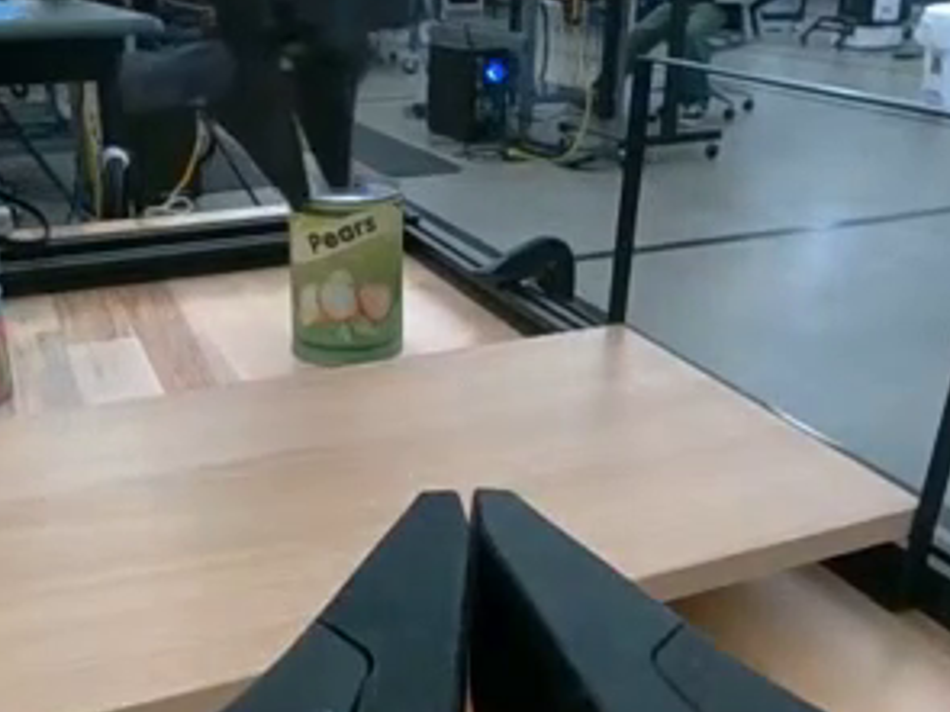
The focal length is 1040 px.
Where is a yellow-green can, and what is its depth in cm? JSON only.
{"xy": [349, 223], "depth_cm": 55.6}
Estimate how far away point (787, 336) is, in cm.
303.0
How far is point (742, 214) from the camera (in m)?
4.198
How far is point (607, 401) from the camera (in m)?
0.452
